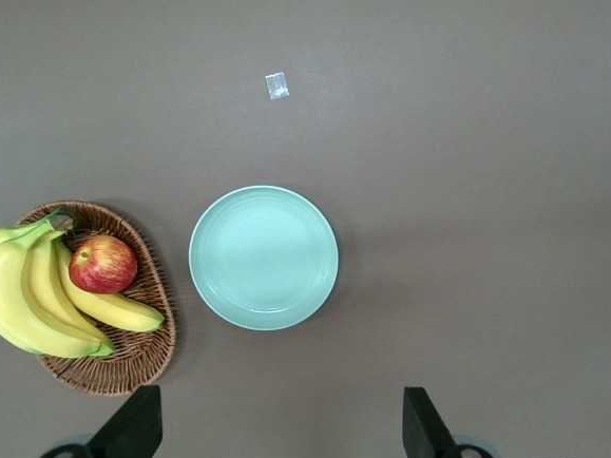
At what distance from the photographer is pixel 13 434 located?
62.0 cm

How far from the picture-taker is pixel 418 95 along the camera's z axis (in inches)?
20.70

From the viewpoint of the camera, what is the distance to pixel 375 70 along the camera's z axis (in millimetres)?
522

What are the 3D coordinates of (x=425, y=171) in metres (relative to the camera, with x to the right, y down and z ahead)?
(0.159, -0.076, 0.542)

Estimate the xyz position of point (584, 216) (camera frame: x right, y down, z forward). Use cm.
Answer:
(37.9, -1.6, 54.8)

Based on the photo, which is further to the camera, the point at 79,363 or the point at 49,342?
the point at 79,363

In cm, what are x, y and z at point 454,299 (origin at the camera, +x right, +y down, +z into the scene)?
(21.0, 9.9, 57.1)

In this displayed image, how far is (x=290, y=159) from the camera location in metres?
0.543

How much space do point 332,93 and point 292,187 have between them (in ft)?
0.429

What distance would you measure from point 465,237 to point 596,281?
19.9 cm

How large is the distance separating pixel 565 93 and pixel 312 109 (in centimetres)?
32.4

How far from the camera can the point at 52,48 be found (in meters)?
0.525

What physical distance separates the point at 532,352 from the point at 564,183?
9.68 inches

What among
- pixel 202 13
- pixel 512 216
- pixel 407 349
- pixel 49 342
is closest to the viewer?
pixel 49 342

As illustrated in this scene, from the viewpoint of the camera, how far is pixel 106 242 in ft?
1.656

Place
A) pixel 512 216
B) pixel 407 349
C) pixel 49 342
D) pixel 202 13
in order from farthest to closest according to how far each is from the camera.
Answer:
pixel 407 349, pixel 512 216, pixel 202 13, pixel 49 342

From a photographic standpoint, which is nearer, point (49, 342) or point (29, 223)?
point (49, 342)

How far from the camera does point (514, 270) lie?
1.844 feet

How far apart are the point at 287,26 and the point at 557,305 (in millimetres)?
527

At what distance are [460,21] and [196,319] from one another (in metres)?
0.526

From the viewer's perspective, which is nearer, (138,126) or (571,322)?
(138,126)

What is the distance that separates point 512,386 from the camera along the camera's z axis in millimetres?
592

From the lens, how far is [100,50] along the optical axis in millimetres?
524
